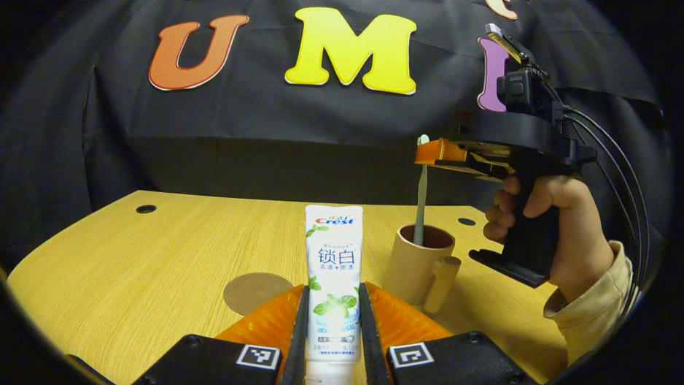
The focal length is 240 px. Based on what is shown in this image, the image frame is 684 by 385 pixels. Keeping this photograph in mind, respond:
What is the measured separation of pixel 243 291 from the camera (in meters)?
0.29

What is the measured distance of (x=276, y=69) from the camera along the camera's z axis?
20.08 inches

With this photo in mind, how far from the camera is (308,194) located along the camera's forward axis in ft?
2.08

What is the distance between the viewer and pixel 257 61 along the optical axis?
492mm

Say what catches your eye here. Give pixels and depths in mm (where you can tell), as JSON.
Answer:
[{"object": "round brown coaster", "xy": [256, 291], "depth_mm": 289}, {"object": "wooden table", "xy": [127, 267]}, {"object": "white toothpaste tube", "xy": [333, 245], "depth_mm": 127}, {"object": "pale toothbrush", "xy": [420, 201]}, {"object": "beige cup", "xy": [413, 268], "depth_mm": 267}]

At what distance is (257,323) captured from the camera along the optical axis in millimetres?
89

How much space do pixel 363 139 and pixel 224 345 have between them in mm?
595

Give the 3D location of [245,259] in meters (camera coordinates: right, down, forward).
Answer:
(-0.166, 0.132, 0.364)

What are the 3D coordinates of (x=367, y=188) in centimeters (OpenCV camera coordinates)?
(7.1, -1.4, 65.3)

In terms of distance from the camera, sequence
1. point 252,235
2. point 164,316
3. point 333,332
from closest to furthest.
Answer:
point 333,332
point 164,316
point 252,235

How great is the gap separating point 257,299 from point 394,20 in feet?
2.73

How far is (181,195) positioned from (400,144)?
662mm

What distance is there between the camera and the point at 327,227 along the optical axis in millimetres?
130

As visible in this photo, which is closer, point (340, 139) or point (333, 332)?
point (333, 332)

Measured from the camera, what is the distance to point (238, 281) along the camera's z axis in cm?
30.5

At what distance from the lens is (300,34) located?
485mm

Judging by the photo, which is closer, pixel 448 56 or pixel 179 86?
pixel 179 86

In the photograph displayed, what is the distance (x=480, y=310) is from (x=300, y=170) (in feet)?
1.77
